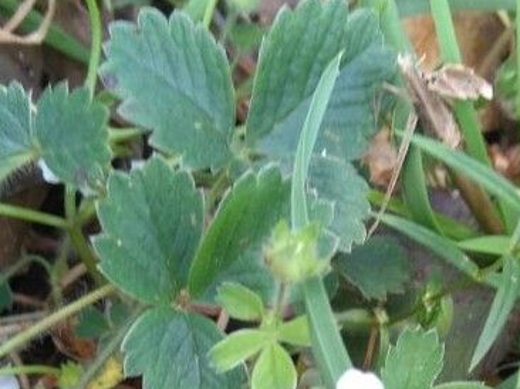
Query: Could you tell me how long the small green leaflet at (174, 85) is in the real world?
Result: Maybe 1.9 cm.
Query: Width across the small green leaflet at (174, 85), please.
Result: My estimate is 1.3 cm.
